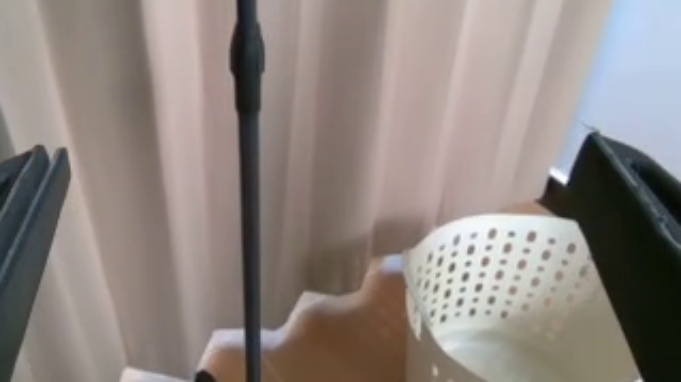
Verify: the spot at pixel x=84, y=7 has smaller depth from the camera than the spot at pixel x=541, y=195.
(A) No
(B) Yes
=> B
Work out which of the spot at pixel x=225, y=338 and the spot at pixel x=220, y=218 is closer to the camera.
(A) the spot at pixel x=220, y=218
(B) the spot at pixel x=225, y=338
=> A
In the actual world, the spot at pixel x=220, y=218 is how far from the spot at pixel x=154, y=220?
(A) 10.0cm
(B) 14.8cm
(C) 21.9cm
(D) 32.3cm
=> B
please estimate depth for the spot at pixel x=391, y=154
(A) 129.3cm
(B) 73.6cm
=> A
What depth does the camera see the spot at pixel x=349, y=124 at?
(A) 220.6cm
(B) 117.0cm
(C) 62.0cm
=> B
